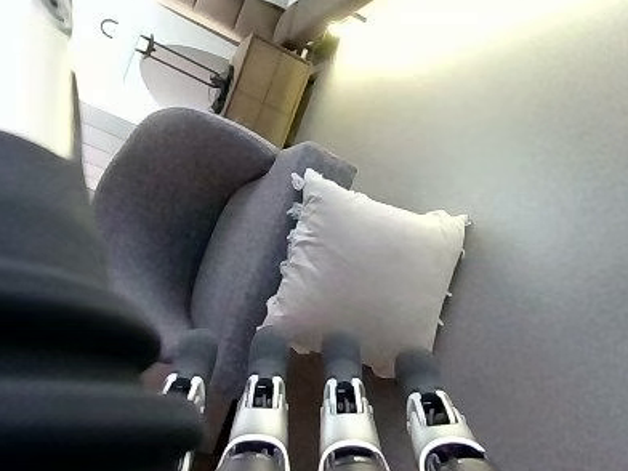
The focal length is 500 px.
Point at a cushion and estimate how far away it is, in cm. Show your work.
Pixel: (367, 269)
Opposite edges: (289, 255), (442, 302)
Apparent size = sqrt((442 - 289)^2 + (302 - 255)^2) = 160 px
Physical size ≈ 35.4 cm
Distance = focal length * physical size / apparent size = 500 * 35.4 / 160 = 110.6 cm
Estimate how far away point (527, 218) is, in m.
1.049
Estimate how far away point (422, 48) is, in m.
1.748
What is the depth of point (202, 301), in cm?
140.0
